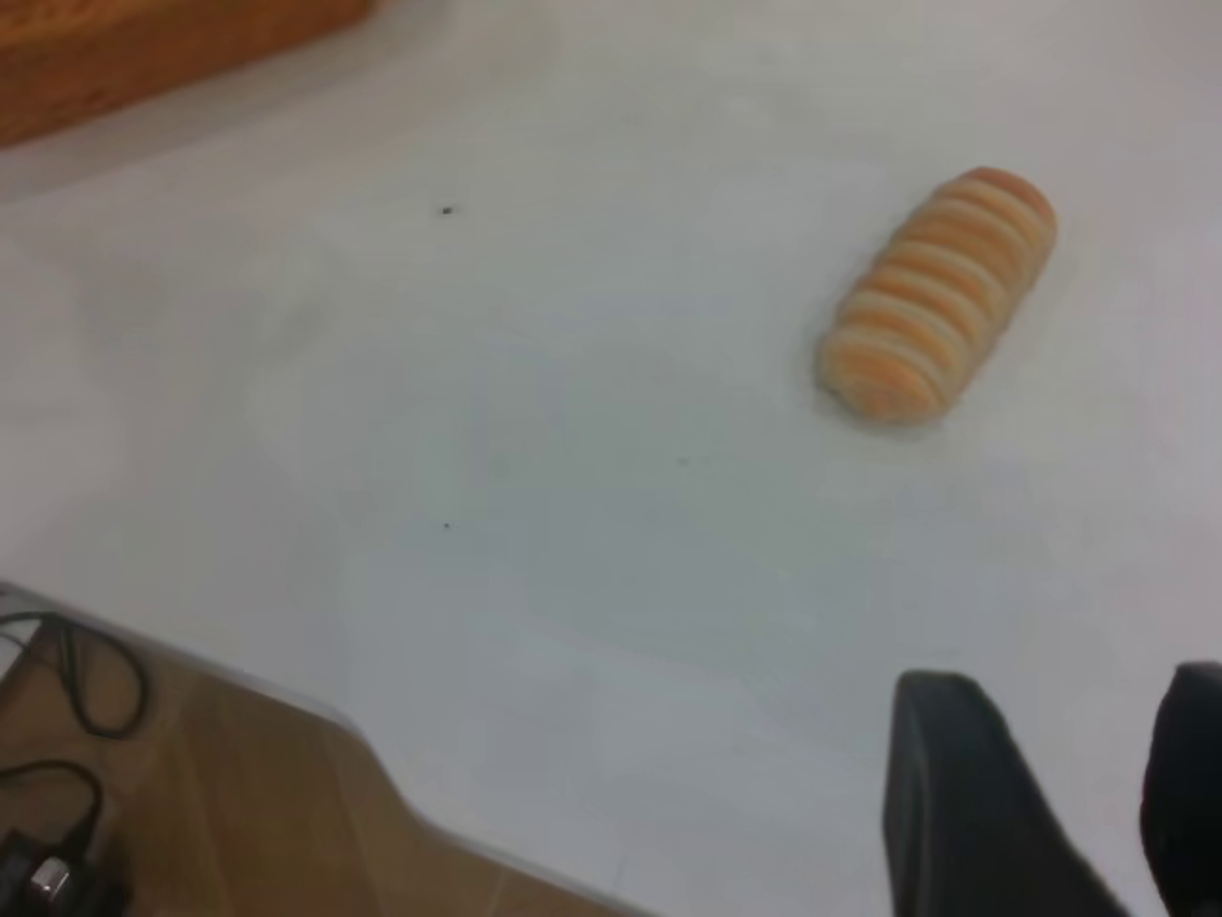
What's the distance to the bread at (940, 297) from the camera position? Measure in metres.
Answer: Depth: 0.488 m.
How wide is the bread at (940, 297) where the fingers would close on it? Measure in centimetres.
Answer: Close to 6.4 cm.
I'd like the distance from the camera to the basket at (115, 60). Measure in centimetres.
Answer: I'd say 55.4 cm.
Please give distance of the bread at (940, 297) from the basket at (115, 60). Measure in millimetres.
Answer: I'd say 396 mm.
